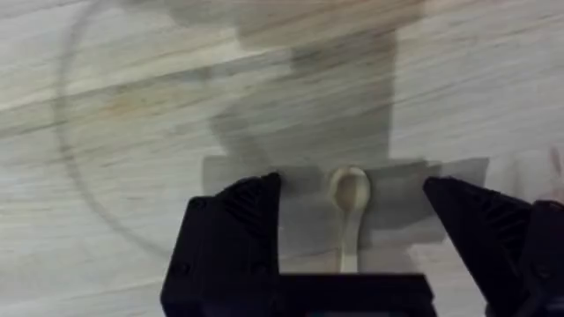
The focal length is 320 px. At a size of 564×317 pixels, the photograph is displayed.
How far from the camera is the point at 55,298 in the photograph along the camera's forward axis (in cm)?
22.2

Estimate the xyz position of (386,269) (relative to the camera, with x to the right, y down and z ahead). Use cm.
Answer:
(7.4, 7.5, 22.3)

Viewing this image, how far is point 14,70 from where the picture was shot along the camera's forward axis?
0.170m

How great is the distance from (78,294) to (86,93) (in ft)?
0.462

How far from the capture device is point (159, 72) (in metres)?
0.173

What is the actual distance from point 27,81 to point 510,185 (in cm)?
29.0

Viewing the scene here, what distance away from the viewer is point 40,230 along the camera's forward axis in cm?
20.3

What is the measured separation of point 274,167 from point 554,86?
0.549 ft

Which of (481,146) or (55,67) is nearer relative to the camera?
(55,67)

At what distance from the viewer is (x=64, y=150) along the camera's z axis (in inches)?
7.31

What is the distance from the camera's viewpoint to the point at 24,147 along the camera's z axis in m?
0.184

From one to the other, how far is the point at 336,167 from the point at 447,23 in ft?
0.320

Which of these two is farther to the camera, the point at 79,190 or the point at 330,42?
the point at 79,190

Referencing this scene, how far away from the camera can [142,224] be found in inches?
8.05

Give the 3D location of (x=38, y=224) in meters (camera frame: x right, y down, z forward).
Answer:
(-0.152, 0.039, 0.202)

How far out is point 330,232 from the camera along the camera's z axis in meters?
0.211
